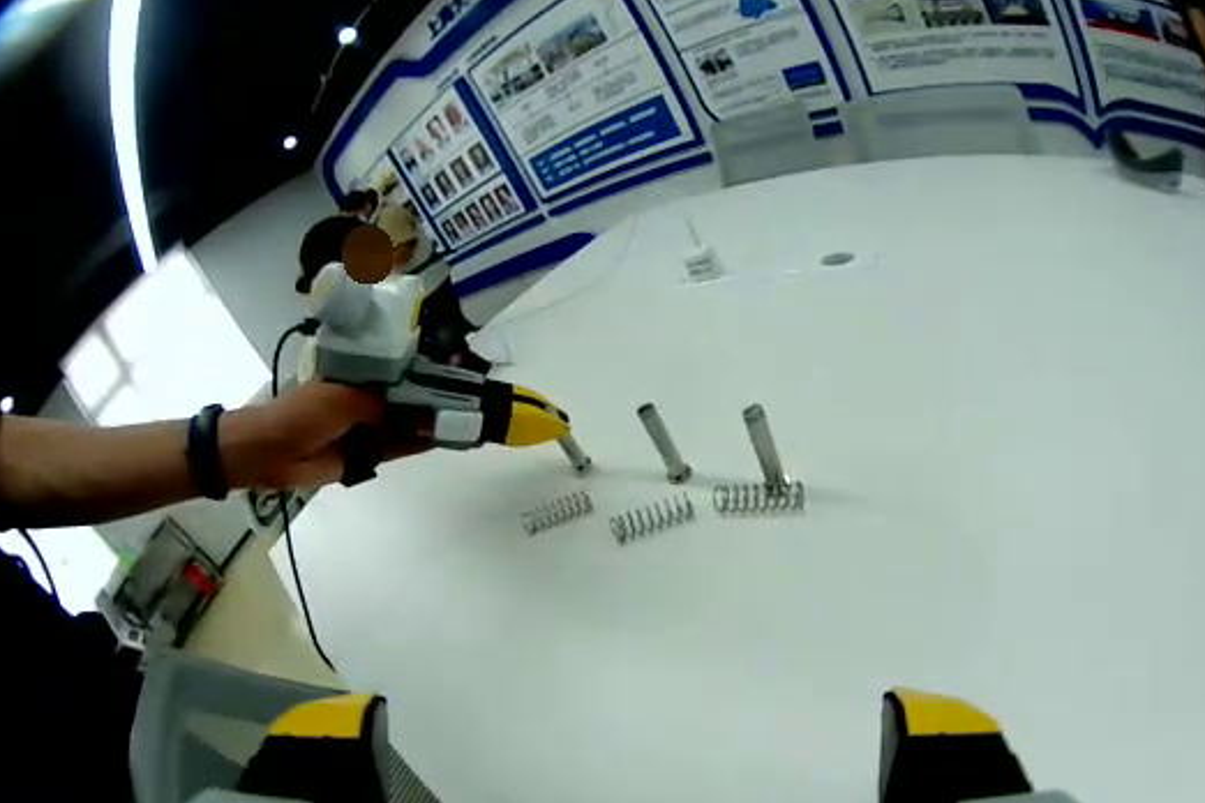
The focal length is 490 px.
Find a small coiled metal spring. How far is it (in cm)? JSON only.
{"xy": [758, 499], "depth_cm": 27.4}
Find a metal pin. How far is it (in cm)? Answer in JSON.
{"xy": [652, 418], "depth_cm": 28.9}
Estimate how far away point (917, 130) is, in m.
0.681
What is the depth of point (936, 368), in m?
0.285
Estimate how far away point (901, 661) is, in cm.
17.0
